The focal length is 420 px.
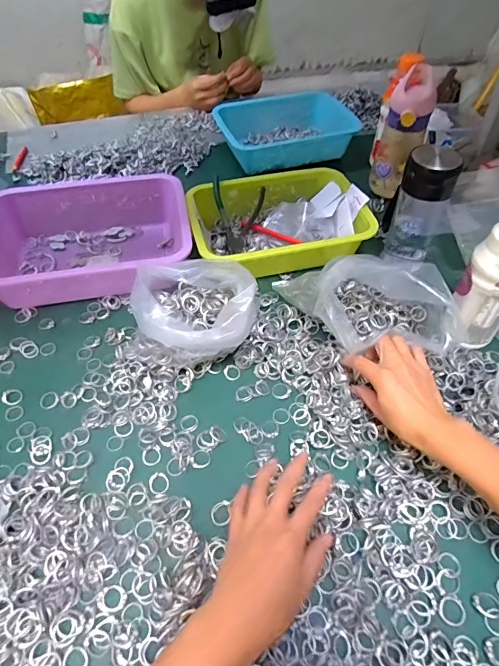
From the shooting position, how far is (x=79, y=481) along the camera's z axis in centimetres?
44.1

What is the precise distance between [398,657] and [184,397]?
0.32 m

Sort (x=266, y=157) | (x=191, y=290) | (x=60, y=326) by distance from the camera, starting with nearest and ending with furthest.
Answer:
(x=191, y=290)
(x=60, y=326)
(x=266, y=157)

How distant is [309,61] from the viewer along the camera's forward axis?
1871 mm

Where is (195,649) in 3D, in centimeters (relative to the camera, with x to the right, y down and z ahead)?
(-3.7, 21.4, 28.3)

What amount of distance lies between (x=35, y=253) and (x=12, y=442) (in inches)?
12.83

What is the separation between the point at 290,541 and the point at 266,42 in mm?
1210

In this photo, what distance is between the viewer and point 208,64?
1051 mm

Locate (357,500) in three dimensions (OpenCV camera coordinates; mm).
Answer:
(109, 168, 420)

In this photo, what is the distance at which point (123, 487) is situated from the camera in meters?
0.44

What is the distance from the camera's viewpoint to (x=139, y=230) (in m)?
0.71

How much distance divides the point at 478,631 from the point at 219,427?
0.30 meters

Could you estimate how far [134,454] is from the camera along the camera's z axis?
1.521 ft

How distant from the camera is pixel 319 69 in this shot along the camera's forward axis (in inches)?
73.65

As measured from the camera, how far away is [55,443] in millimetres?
470

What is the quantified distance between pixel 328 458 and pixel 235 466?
0.336ft

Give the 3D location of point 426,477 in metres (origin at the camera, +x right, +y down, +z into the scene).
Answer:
(0.185, 0.151, 0.438)

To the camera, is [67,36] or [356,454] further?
[67,36]

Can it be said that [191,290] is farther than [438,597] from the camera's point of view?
Yes

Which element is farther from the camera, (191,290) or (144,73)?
(144,73)

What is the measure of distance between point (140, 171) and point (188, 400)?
486 millimetres

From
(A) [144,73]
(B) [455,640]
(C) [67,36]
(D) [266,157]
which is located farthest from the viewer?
(C) [67,36]

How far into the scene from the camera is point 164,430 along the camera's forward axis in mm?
475
